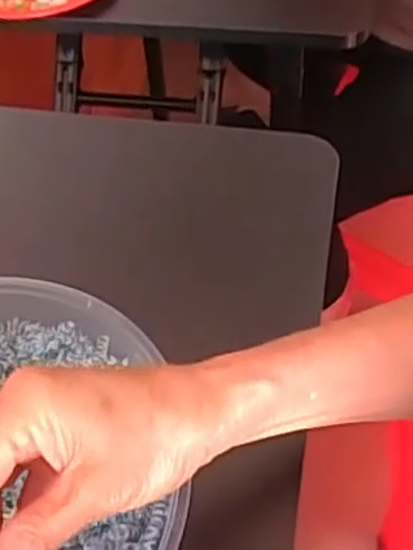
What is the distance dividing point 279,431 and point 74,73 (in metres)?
0.654

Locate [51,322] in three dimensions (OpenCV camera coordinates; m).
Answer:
(-0.089, 0.027, 0.440)

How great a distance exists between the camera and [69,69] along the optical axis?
0.878m

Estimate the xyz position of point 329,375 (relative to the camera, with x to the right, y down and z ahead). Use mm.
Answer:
(54, 44, 334)

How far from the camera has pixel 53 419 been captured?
28.4 centimetres

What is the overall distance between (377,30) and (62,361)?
669 millimetres

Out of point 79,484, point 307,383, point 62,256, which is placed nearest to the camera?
point 79,484

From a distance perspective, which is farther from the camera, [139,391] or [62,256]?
[62,256]

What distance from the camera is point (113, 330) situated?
0.422 m

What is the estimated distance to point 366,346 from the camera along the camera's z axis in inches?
13.52

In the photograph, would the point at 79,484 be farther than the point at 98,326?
No

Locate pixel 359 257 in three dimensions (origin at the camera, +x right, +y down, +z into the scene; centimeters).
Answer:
(25.6, -3.0, 126.5)

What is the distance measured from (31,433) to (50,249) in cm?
34.5

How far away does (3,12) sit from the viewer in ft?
2.350

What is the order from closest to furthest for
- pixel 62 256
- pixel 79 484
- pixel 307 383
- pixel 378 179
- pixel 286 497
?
pixel 79 484, pixel 307 383, pixel 286 497, pixel 62 256, pixel 378 179

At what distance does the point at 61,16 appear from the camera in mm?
706

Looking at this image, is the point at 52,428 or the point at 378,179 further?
the point at 378,179

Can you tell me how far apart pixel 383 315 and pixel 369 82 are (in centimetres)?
64.3

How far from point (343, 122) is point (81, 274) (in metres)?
0.461

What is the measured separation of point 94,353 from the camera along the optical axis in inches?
16.91

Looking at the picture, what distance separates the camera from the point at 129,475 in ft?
0.939

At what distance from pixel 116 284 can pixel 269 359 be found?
32.8 centimetres

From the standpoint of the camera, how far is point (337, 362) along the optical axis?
1.094ft
